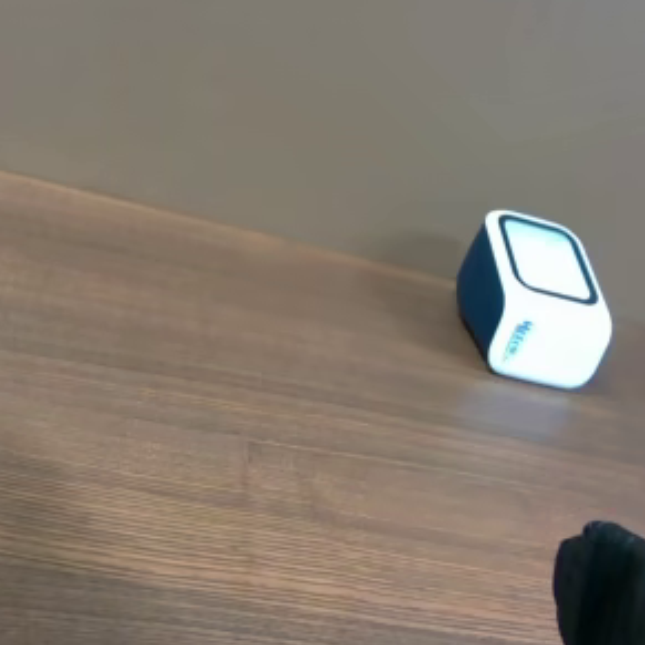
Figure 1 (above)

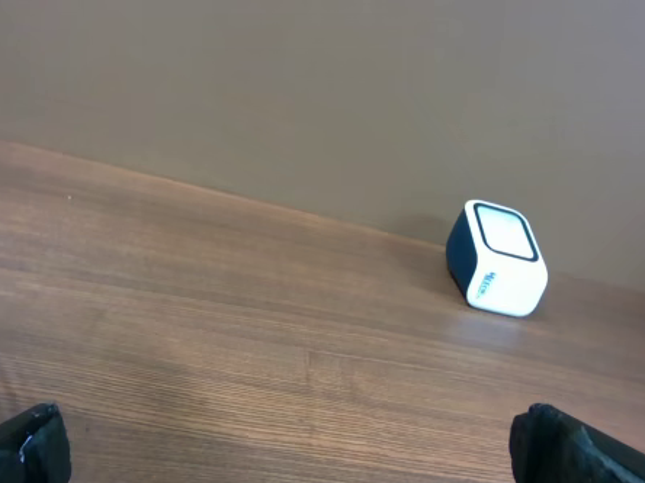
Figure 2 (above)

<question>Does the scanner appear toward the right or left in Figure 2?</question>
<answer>right</answer>
